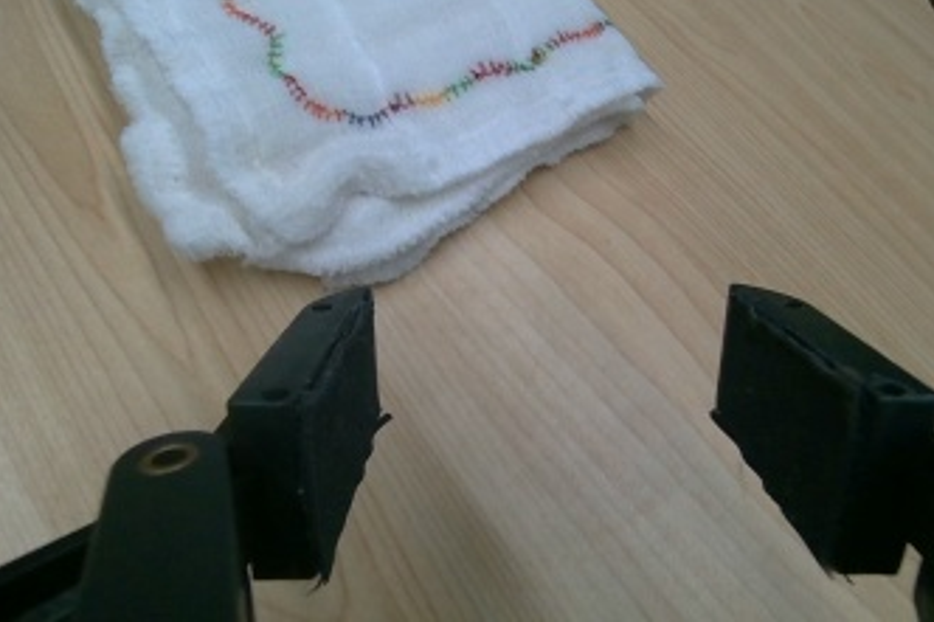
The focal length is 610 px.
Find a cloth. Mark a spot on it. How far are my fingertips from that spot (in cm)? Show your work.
Where the fingertips would meet: pixel (545, 319), depth ≈ 11.2 cm
Cloth: pixel (355, 83), depth ≈ 17.1 cm
Forward = object depth - fingertip depth = 17.1 - 11.2 = 5.9 cm
Right of the fingertips ≈ -4.8 cm
Down from the fingertips ≈ -6.3 cm
Distance = √(forward² + right² + down²) = √(5.9² + (-4.8)² + (-6.3)²) = 9.9 cm
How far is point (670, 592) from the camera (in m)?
0.149
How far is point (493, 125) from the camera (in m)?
0.178
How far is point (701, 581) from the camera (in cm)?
15.2
